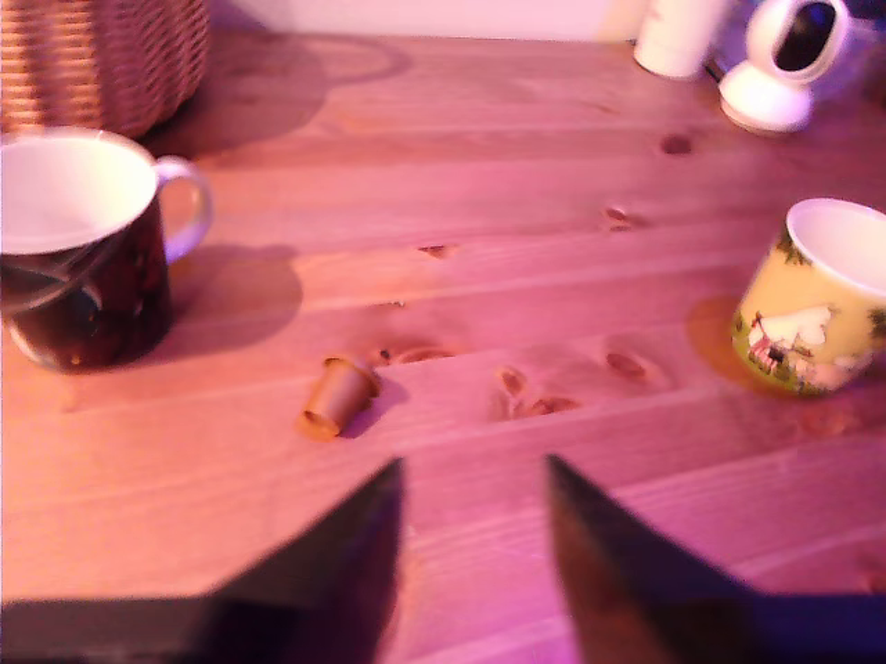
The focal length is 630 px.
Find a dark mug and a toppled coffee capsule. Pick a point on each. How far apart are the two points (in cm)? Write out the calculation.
Dark mug: pixel (85, 249), depth ≈ 23.9 cm
Toppled coffee capsule: pixel (339, 394), depth ≈ 28.1 cm
Difference in the image plane ≈ 10.7 cm
Depth difference = 28.1 - 23.9 = 4.2 cm
Straight-line distance = sqrt(difference in the image plane^2 + depth difference^2) = sqrt(10.7^2 + 4.2^2) = 11.5 cm
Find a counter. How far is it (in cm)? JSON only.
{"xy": [553, 263], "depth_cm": 39.2}
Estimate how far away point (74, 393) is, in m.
0.279
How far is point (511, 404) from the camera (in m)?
0.310
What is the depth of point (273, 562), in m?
0.090
